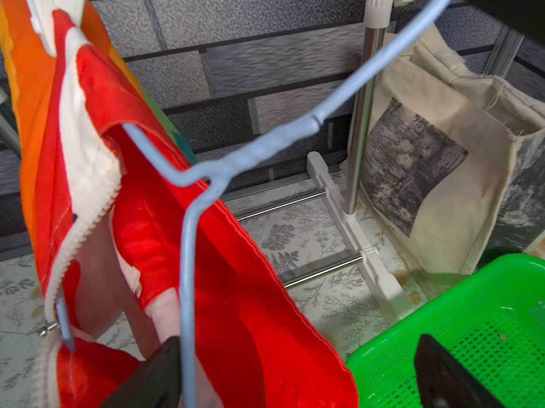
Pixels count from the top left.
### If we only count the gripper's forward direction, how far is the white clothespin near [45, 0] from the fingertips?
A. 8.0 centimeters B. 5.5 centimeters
A. 8.0 centimeters

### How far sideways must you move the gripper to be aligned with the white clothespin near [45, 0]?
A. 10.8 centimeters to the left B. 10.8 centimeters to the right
A. 10.8 centimeters to the left

